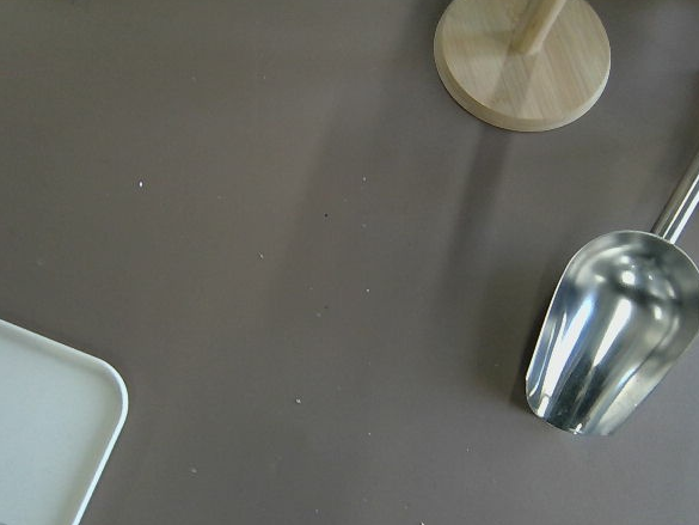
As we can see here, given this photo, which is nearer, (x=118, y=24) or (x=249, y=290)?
(x=249, y=290)

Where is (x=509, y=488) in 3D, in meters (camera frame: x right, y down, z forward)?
(0.111, 0.157, 0.382)

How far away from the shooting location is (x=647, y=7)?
498mm

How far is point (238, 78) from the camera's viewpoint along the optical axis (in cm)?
46.9

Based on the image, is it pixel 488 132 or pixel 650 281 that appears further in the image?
pixel 488 132

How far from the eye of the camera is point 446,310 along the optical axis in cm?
41.7

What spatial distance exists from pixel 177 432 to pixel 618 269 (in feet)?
1.092

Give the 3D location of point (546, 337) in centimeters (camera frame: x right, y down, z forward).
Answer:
(13.8, 5.3, 38.8)

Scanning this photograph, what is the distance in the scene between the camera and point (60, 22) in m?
0.480

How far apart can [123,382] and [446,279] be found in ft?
0.818

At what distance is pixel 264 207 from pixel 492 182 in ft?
0.604

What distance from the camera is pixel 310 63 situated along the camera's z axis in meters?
0.474

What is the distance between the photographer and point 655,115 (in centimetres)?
46.8

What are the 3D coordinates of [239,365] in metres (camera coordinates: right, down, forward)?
(-0.080, 0.075, 0.401)

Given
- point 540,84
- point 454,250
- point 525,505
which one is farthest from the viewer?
point 540,84

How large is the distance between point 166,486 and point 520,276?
0.298 meters

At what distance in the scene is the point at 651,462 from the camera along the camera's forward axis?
0.390 metres

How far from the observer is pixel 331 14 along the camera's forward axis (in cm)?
48.9

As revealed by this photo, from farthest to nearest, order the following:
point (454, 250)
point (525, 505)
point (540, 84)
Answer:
point (540, 84)
point (454, 250)
point (525, 505)

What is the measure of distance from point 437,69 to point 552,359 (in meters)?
0.257

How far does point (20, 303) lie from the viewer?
1.345ft

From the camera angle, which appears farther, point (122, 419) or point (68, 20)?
point (68, 20)

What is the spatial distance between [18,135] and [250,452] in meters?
0.317
